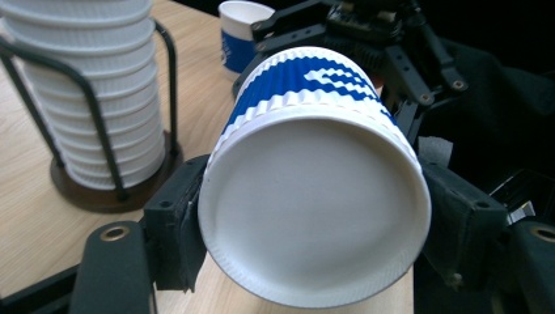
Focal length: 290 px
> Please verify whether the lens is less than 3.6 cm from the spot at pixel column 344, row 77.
No.
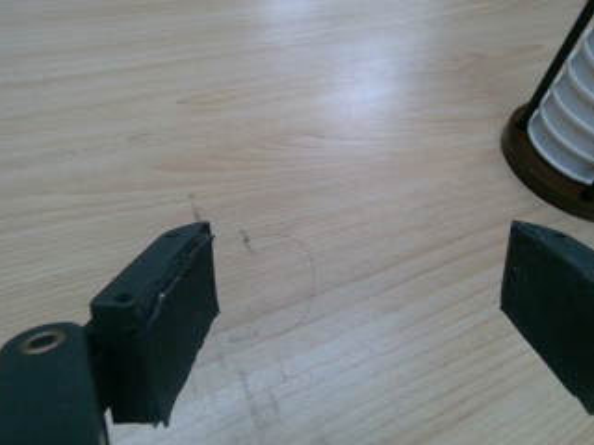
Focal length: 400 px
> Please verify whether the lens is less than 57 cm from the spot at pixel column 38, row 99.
Yes.
